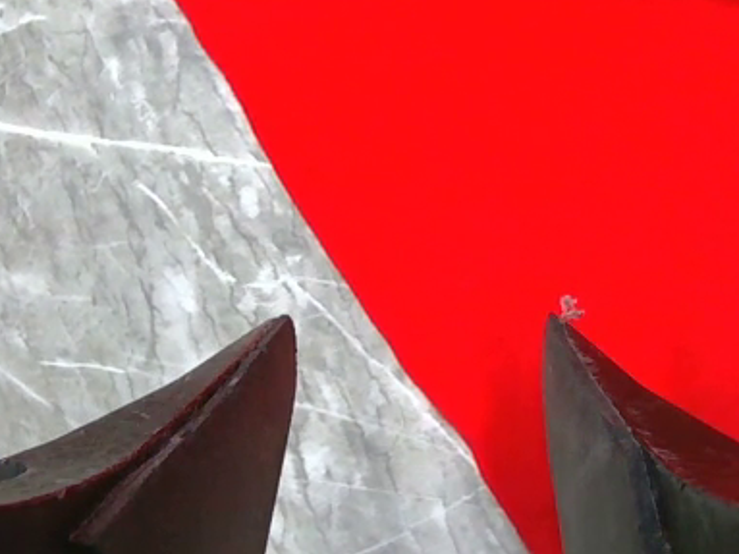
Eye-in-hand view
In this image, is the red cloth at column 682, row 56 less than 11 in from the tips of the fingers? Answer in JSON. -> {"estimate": true}
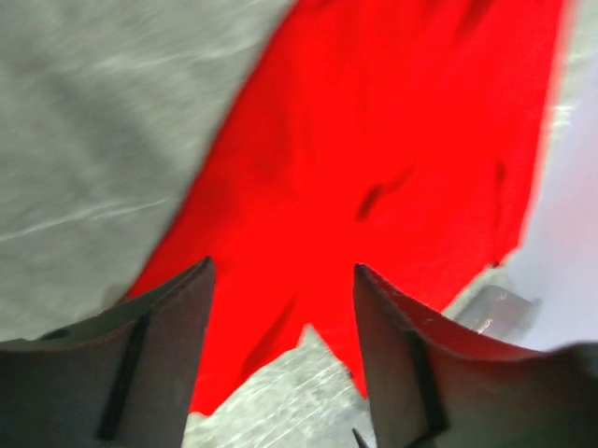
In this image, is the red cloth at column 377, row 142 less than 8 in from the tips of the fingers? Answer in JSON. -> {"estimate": true}
